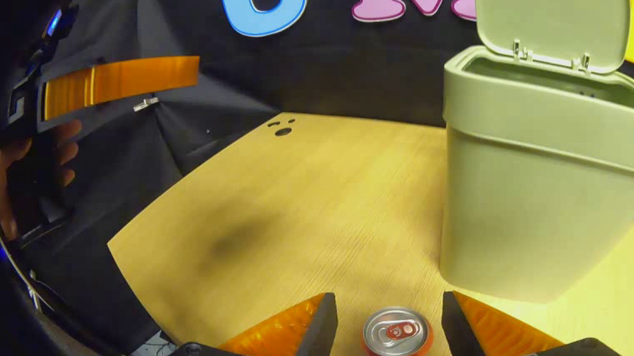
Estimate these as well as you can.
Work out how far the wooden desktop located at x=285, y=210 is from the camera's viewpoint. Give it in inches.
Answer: approx. 19.1 inches
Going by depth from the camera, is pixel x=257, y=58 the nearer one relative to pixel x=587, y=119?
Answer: no
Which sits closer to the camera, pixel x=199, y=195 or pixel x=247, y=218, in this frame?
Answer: pixel x=247, y=218
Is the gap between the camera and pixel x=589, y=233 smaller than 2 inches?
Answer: no
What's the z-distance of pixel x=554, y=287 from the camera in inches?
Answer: approx. 7.0 inches
